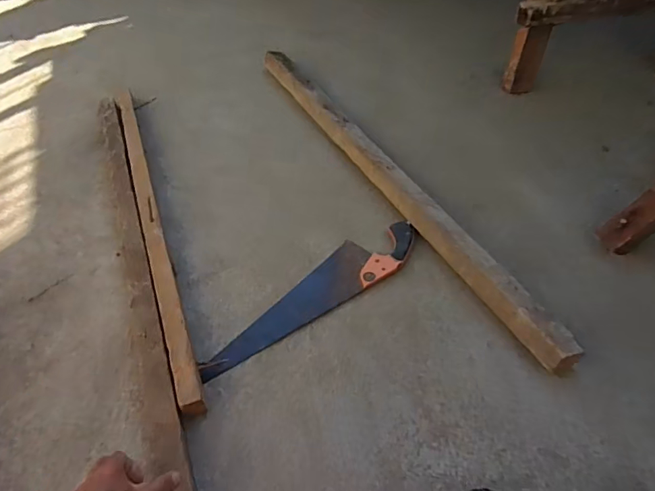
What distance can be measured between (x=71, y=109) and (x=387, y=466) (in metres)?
1.340

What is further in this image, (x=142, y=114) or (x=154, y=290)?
(x=142, y=114)

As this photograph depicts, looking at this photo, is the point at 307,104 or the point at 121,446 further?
the point at 307,104

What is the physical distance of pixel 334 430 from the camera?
0.655 m

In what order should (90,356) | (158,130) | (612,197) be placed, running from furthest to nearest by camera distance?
(158,130), (612,197), (90,356)

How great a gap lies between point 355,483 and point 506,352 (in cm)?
31.0

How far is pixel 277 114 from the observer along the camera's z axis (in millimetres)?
1223

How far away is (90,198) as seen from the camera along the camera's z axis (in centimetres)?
100.8

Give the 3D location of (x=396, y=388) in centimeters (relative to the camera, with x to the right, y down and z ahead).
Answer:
(10.2, 21.3, 69.2)

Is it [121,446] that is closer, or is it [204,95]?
[121,446]

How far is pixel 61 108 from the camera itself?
4.444 ft

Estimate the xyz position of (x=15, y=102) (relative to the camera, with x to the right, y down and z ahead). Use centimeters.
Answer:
(-96.5, -44.1, 136.0)

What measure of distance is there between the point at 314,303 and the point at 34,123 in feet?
3.484

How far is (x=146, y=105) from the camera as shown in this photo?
1.211 m

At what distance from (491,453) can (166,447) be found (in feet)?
1.433

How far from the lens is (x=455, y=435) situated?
647 millimetres

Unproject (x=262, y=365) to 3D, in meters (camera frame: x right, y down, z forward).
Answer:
(-0.104, 0.190, 0.721)

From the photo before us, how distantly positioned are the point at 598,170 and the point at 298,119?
27.48 inches

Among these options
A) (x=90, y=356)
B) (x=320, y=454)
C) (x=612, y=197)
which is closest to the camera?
(x=320, y=454)

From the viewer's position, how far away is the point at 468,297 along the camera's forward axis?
0.804 m

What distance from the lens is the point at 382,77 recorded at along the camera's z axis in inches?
54.70

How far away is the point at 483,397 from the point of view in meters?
0.681

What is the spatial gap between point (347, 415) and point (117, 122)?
3.057 ft
